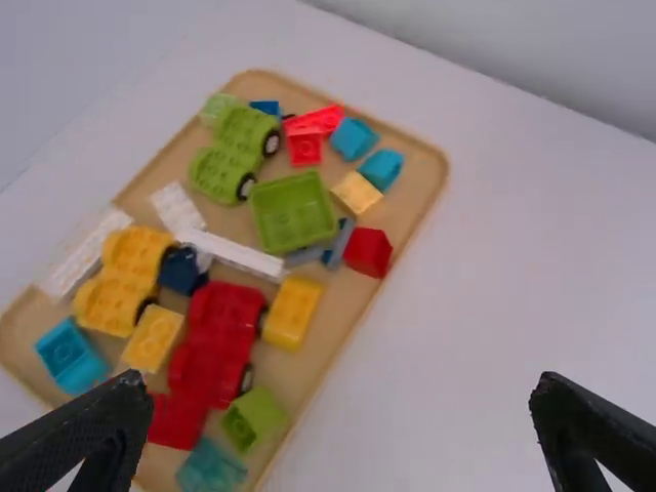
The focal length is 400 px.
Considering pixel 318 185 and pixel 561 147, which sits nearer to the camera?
pixel 318 185

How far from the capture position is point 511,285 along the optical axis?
346 millimetres

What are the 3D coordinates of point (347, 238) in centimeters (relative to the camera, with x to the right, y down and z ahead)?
(1.0, -1.0, 34.6)

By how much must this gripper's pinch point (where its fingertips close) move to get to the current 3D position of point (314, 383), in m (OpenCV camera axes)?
(-0.019, 0.072, 0.224)

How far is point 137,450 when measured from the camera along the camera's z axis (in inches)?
3.55

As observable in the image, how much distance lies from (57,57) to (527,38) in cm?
48.0

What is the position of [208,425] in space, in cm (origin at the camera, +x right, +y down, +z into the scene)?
(-10.0, 13.7, 30.9)

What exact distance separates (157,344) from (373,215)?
0.707ft

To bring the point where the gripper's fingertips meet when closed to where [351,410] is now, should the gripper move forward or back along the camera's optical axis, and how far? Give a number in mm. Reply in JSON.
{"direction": "forward", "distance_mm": 216}

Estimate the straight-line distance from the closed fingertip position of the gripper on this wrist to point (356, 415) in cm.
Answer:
23.4

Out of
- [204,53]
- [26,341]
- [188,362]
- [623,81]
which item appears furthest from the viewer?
[204,53]

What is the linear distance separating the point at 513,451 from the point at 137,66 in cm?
54.9

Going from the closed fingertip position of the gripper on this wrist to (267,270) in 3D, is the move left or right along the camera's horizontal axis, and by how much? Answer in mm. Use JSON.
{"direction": "left", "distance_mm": 55}

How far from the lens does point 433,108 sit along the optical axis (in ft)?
1.411

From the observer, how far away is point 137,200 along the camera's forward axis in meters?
0.396

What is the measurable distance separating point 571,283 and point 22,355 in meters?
0.476

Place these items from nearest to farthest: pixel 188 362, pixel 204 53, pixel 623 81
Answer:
pixel 188 362 → pixel 623 81 → pixel 204 53

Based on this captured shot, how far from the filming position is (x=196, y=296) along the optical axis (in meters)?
0.322

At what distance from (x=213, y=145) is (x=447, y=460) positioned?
34.4 cm

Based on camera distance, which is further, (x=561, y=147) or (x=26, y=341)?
(x=561, y=147)

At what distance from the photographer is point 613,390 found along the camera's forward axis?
0.309 metres

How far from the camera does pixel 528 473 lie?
0.289m

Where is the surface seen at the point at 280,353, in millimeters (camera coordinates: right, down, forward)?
(-47, 85, 330)

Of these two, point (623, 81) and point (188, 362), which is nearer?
point (188, 362)

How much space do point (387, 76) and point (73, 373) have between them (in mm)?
419

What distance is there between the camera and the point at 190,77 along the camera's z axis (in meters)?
0.462

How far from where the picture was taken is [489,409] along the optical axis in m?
0.307
